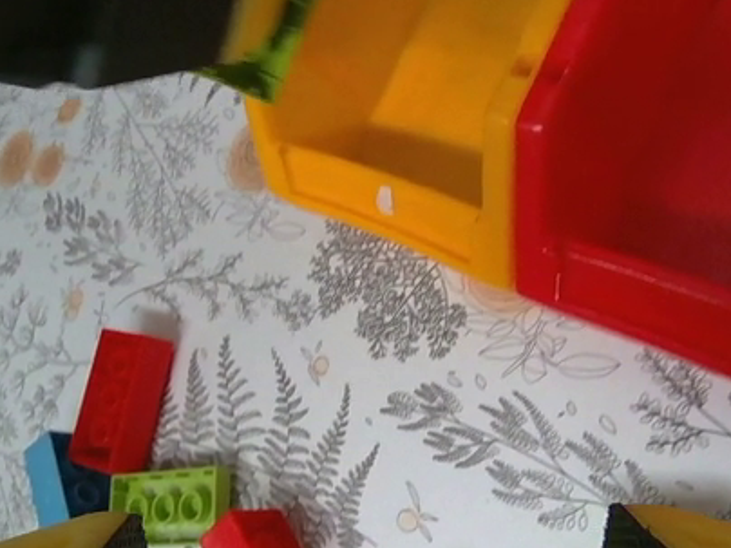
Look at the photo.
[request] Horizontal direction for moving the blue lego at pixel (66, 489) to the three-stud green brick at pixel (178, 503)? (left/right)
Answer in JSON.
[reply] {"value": "right"}
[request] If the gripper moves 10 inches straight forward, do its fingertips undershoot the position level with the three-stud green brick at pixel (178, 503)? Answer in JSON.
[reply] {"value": false}
